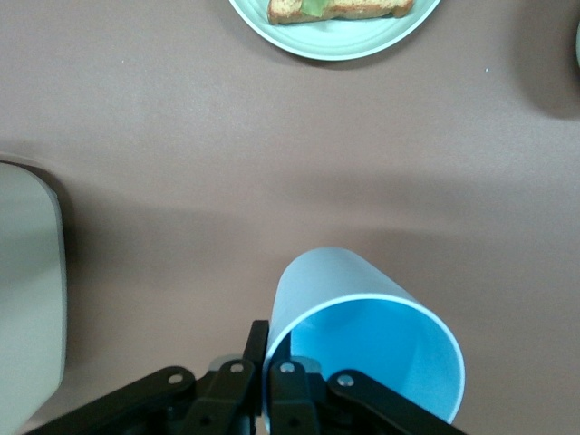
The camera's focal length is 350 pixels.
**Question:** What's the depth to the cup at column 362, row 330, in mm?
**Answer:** around 221 mm

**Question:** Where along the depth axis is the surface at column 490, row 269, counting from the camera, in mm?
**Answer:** around 347 mm

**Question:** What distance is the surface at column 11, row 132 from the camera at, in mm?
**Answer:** around 326 mm

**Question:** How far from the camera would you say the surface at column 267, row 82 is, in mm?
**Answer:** around 313 mm

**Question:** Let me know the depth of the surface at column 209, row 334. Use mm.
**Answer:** around 368 mm

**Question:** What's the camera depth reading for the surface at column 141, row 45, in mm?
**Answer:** around 308 mm

